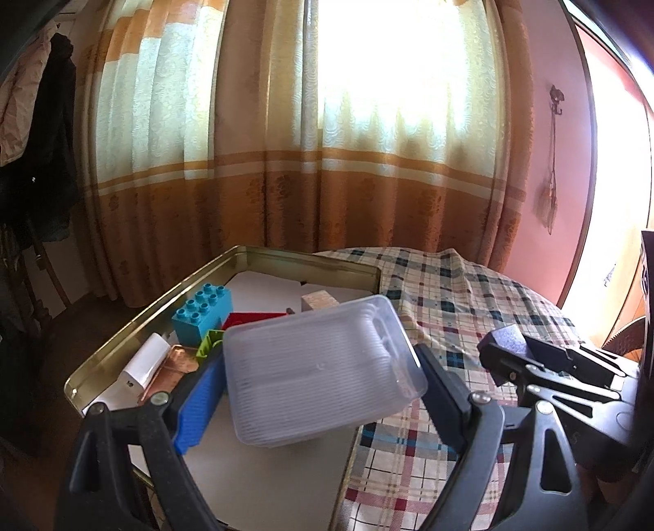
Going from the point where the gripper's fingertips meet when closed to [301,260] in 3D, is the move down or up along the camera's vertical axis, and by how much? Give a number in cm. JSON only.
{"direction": "up", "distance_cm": 6.0}

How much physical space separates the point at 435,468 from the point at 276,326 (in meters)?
0.159

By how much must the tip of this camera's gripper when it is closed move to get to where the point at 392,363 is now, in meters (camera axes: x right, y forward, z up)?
(0.031, -0.032, -0.001)

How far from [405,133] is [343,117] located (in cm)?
18.6

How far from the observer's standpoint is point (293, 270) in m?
0.331

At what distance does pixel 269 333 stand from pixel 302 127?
0.679 m

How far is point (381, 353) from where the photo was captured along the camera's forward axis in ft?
0.332

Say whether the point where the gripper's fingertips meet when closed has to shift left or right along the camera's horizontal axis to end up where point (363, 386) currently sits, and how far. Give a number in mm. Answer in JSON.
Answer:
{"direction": "right", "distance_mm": 18}

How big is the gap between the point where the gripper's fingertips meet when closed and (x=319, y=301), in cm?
9.6

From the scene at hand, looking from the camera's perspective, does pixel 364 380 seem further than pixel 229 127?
No

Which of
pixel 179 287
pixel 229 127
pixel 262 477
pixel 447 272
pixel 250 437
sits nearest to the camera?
pixel 250 437

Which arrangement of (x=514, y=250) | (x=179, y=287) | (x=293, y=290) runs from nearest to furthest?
1. (x=179, y=287)
2. (x=293, y=290)
3. (x=514, y=250)

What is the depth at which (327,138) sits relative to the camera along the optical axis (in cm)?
60.5

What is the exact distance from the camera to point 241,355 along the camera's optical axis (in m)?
0.095

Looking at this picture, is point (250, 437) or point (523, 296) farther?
point (523, 296)

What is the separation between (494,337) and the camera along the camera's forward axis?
141 millimetres

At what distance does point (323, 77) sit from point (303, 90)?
7.3 centimetres

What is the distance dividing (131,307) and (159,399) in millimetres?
1493

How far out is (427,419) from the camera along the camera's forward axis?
0.559 feet

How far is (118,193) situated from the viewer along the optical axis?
843 millimetres

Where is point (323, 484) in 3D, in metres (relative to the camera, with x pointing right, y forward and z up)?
(0.003, 0.116, -0.127)

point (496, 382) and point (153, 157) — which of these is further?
point (153, 157)

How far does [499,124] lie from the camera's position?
1.489 ft

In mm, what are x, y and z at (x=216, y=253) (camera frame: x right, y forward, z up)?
(-336, 766, 85)

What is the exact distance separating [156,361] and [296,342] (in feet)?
0.444

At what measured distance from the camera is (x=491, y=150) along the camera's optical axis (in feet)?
1.662

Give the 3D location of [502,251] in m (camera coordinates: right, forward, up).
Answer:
(0.538, 0.587, 0.083)
